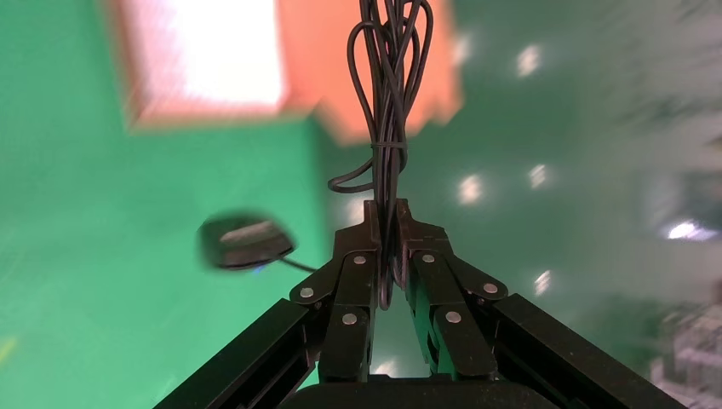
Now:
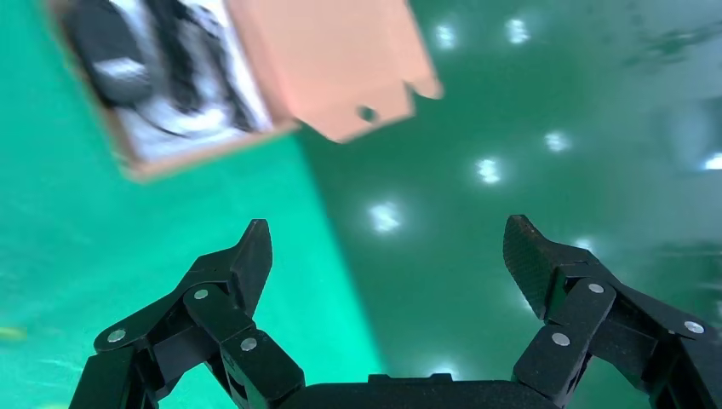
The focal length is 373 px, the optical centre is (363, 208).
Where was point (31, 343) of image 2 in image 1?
out of view
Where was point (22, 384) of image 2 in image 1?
out of view
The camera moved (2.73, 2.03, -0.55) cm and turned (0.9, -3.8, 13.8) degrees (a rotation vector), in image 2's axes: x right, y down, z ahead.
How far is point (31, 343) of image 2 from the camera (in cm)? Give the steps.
In image 1: out of view, so can't triangulate
Depth by eye: about 31.9 cm
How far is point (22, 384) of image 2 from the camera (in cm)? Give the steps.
In image 1: out of view, so can't triangulate
Depth by eye: about 31.2 cm
